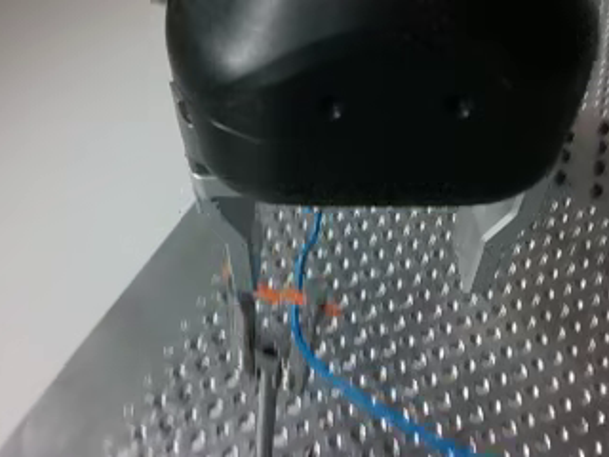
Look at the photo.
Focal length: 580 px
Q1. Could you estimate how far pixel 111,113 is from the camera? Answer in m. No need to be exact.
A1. 0.50

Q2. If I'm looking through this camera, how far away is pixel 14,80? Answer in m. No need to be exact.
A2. 0.51

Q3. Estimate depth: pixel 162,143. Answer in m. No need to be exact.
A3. 0.48

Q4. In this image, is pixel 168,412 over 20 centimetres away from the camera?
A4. Yes

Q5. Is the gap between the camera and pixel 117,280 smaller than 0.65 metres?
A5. Yes

